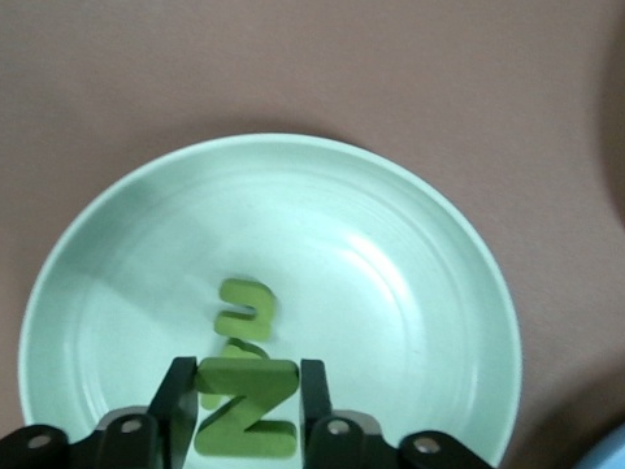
Looking at this photo, what's the depth of the point at (100, 64)? Give it in cm. Round it. Just the number. -> 19
Looking at this photo, what's the depth of the green plate @ (433, 246)? Give it in cm. Round it. Just the number. -> 20
Looking at this photo, what's the depth of the point at (407, 378)? Give it in cm. Round it. Just the number. -> 22
